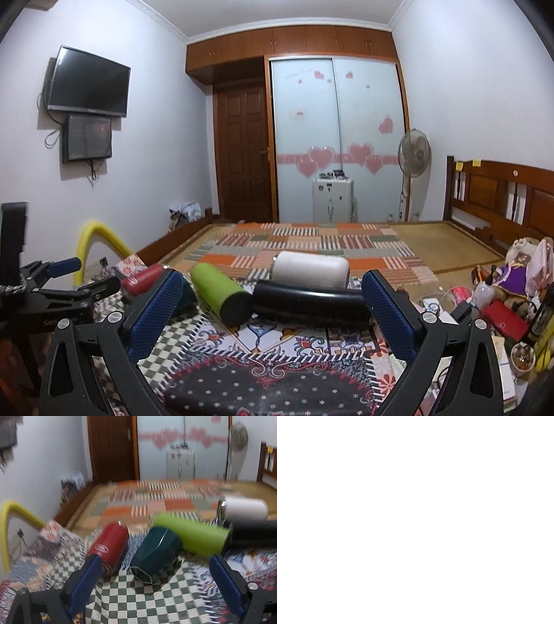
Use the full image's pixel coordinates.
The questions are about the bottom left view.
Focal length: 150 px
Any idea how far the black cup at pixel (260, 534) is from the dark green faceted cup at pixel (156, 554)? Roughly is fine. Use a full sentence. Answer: The dark green faceted cup at pixel (156, 554) lies at a distance from the black cup at pixel (260, 534) of about 0.23 metres.
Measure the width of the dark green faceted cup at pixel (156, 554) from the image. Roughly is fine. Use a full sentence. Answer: To fit around the dark green faceted cup at pixel (156, 554), the fingers should spread 0.06 metres.
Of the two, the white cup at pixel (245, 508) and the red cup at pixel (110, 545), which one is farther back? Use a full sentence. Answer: Of the white cup at pixel (245, 508) and the red cup at pixel (110, 545), the camera is farther from the white cup.
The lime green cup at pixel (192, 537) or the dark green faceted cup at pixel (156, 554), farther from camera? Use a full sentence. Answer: Comparing the lime green cup at pixel (192, 537) with the dark green faceted cup at pixel (156, 554), the object at greater depth is the lime green cup.
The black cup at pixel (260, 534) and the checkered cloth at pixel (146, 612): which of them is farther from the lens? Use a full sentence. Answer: Measured from the camera, the farther of the black cup at pixel (260, 534) and the checkered cloth at pixel (146, 612) is the black cup.
